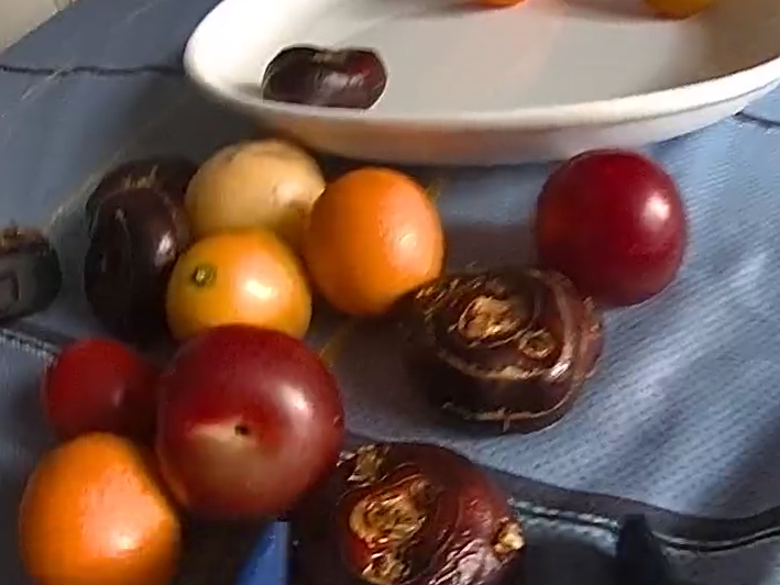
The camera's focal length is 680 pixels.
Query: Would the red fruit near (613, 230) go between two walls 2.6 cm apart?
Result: nope
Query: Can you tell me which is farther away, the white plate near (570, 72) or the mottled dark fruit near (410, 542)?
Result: The white plate is further away.
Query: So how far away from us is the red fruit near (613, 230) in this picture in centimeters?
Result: It's about 15.0 cm away.
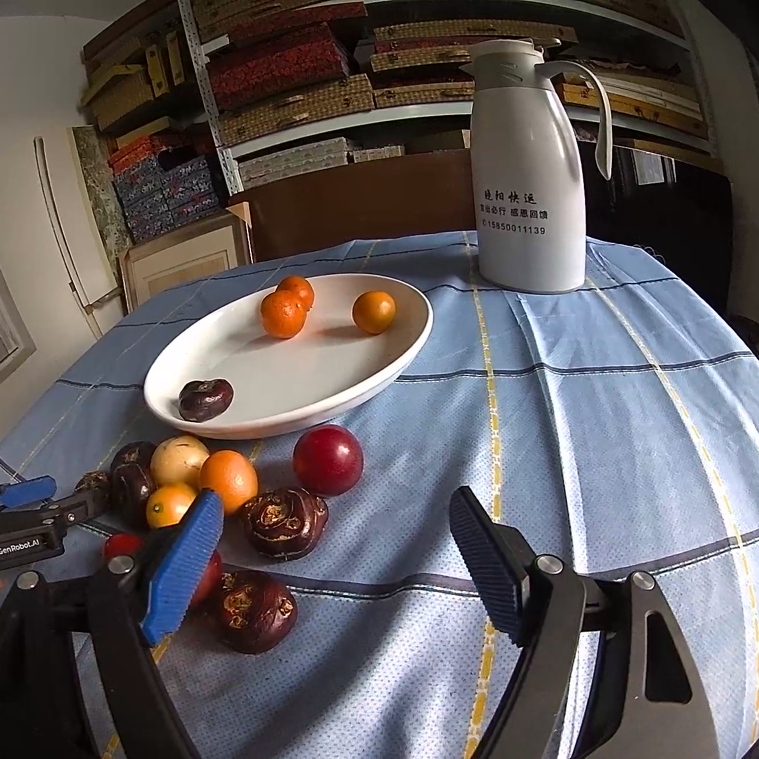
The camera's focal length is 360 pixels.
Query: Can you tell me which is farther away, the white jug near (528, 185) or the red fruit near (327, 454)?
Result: The white jug is further away.
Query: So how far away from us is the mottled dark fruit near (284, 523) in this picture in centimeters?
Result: It's about 16.7 cm away.
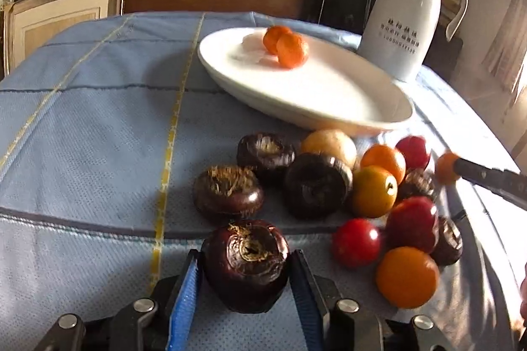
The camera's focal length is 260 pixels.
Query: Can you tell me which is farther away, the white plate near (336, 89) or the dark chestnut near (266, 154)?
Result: The white plate is further away.
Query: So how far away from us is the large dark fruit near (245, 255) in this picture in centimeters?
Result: It's about 11.3 cm away.
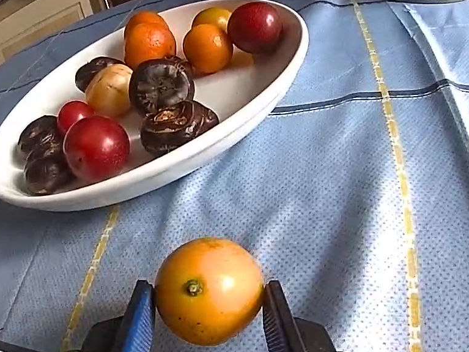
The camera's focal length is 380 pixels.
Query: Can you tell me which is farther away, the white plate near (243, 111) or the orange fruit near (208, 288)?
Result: The white plate is further away.
